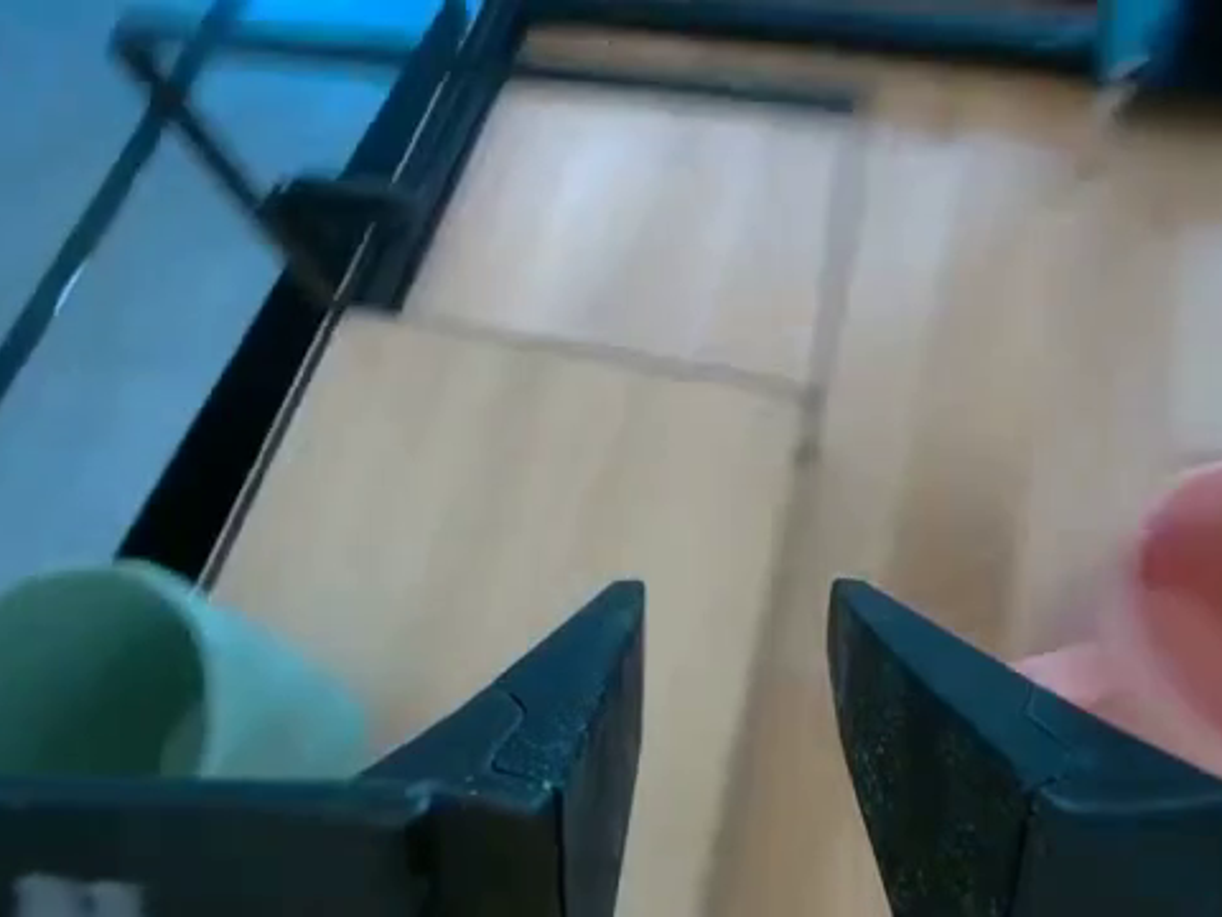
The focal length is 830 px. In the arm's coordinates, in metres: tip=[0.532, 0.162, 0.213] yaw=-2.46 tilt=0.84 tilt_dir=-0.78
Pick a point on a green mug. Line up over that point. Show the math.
Green mug: at (98, 676)
Spot straight below the gripper: (755, 790)
Gap right in the image: about -0.167 m
Gap up in the image: about 0.015 m
Image right, in the arm's axes = (cos(yaw), sin(yaw)) = (cos(-2.46), sin(-2.46)) = (-0.777, -0.630)
Image up, in the arm's axes = (-sin(yaw), cos(yaw)) = (0.630, -0.777)
Move = gap right * image right + gap up * image up = -0.167 * (-0.777, -0.630) + 0.015 * (0.630, -0.777) = (0.139, 0.094) m
New position = tip + move = (0.532, 0.162) + (0.139, 0.094) = (0.671, 0.256) m
Distance to move = sqrt(0.139^2 + 0.094^2) = 0.168 m
Lined up before the move (within 0.02 m)? 0.168 >= 0.02, so no
